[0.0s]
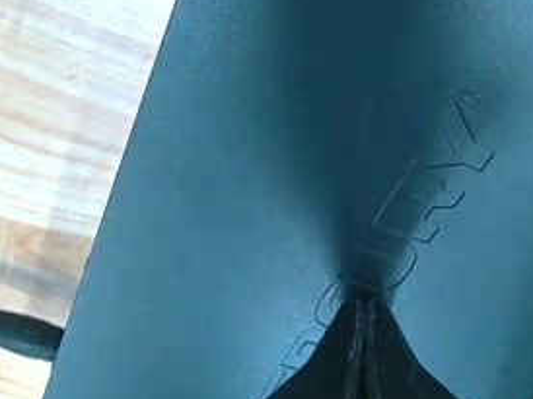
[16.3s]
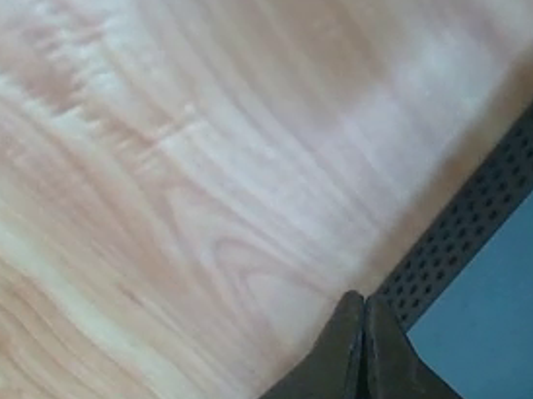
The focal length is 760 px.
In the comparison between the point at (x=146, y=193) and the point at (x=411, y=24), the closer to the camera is the point at (x=411, y=24).
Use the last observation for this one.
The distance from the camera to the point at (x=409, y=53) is seventeen centimetres.
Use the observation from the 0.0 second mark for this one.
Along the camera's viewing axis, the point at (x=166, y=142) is twelve centimetres out.
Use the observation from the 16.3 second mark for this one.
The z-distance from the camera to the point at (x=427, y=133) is eighteen centimetres.
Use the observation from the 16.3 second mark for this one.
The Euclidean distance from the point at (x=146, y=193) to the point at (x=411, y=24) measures eight centimetres.
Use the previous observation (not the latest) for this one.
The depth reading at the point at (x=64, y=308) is nineteen centimetres.
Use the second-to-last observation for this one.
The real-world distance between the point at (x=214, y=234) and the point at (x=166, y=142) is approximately two centimetres.
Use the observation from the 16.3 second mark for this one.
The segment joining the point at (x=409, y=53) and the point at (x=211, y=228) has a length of seven centimetres.
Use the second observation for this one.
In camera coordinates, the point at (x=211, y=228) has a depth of nineteen centimetres.
